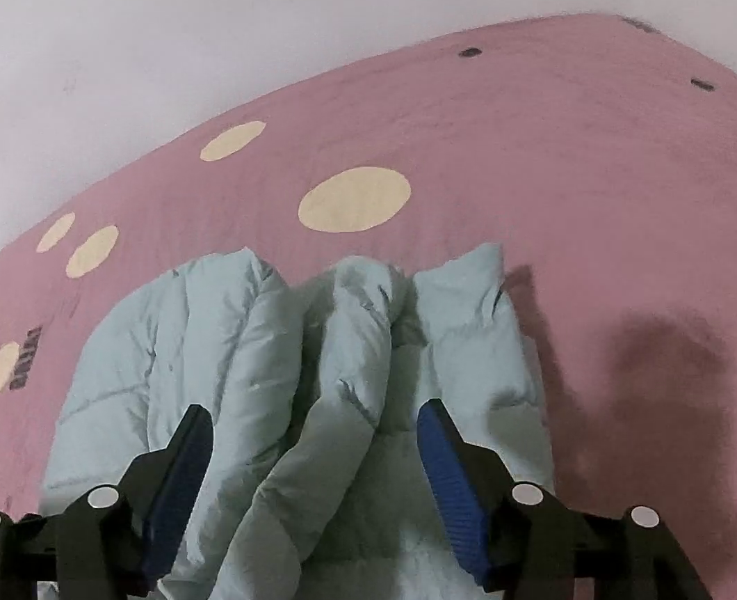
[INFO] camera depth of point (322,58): 543 millimetres
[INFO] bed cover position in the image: (623,187)
